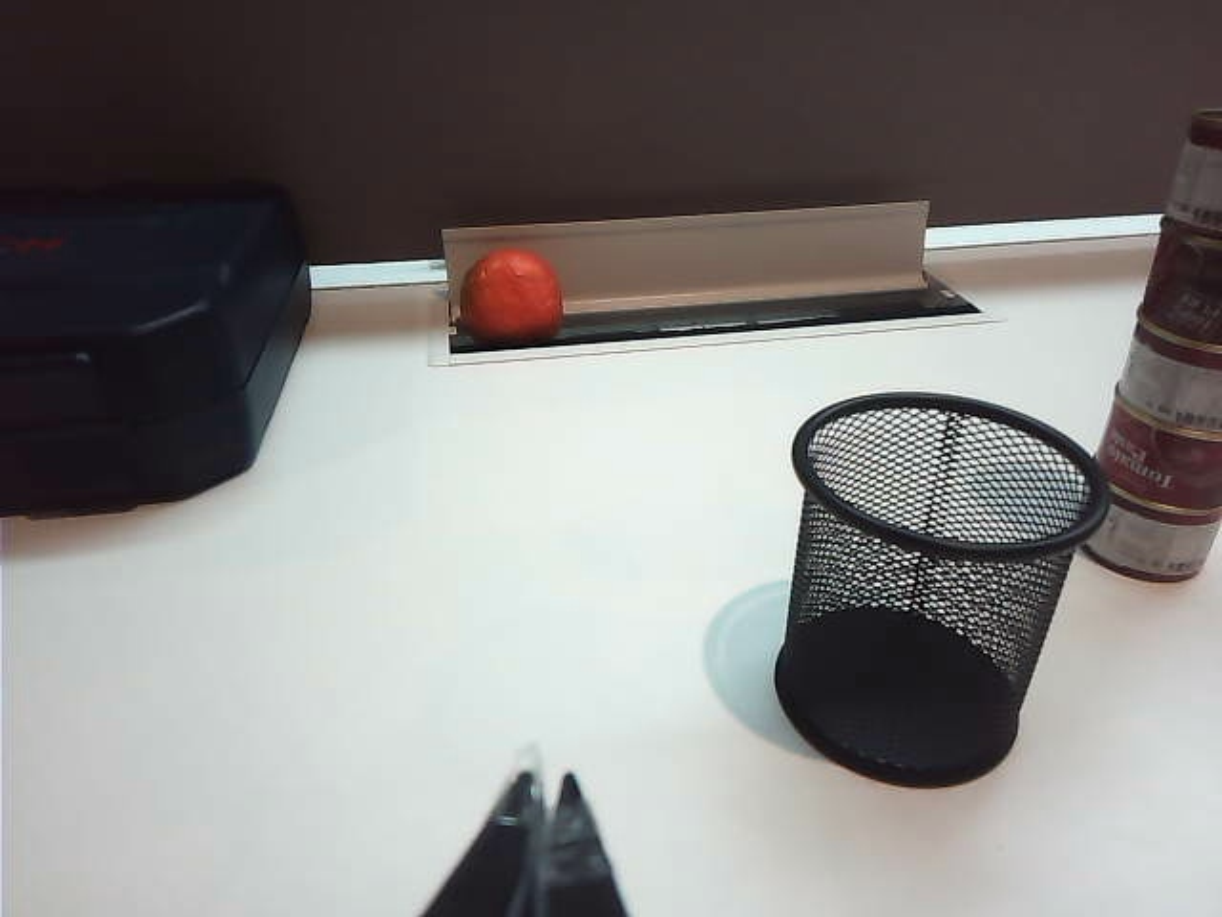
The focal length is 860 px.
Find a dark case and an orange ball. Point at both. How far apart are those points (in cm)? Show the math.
Dark case: pixel (134, 337), depth ~ 38.1 cm
Orange ball: pixel (512, 293), depth ~ 57.0 cm
Difference across the image ~ 15.1 cm
Depth difference = 57.0 - 38.1 = 18.9 cm
Straight-line distance = sqrt(difference across the image**2 + depth difference**2) = sqrt(15.1**2 + 18.9**2) = 24.2 cm
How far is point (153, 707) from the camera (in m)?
0.31
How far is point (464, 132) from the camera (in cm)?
61.8
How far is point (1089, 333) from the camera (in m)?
0.58
